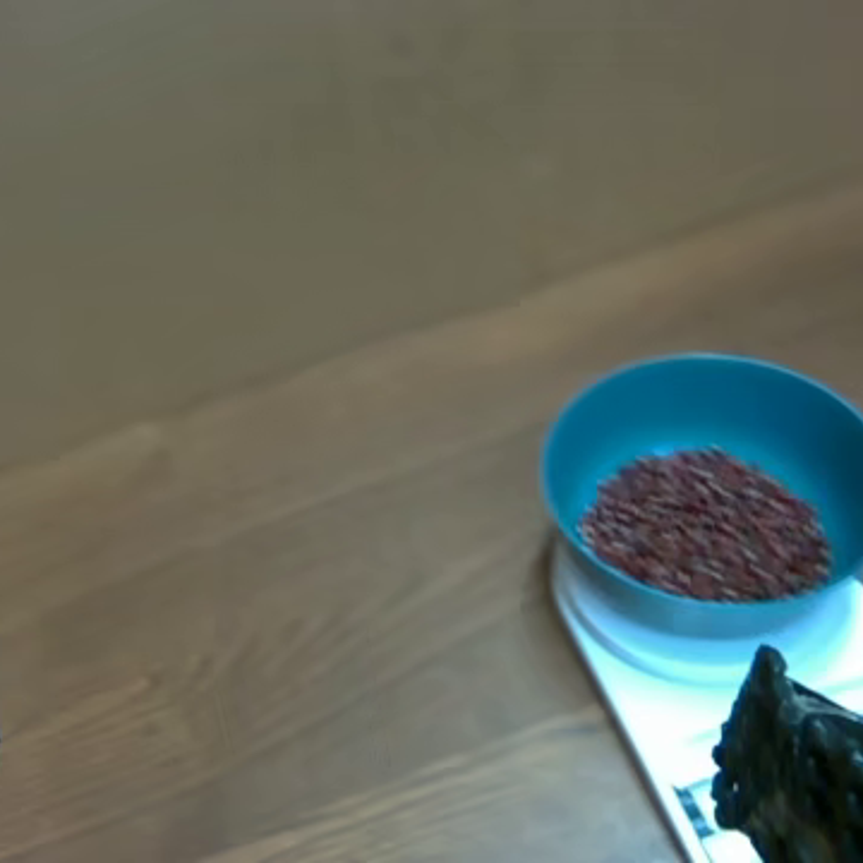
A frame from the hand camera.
Forward distance along the gripper's axis, fingertips to the white scale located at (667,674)? Use a full sentence.
Along the tool axis, the white scale sits beyond the tool tip by 23.3 cm.
I'm aiming for the blue bowl located at (689,399): left or right from here? Use a full sentence.
Measured against the claw, the blue bowl located at (689,399) lies right.
How far must you still advance to be level with the blue bowl located at (689,399)? Use a full sentence.
In the gripper's forward direction, the gap from the tips to the blue bowl located at (689,399) measures 35.2 cm.
What direction, left or right, puts the gripper in line with the white scale? Use a full sentence.
Aligning the TCP with the white scale requires a shift to the right.
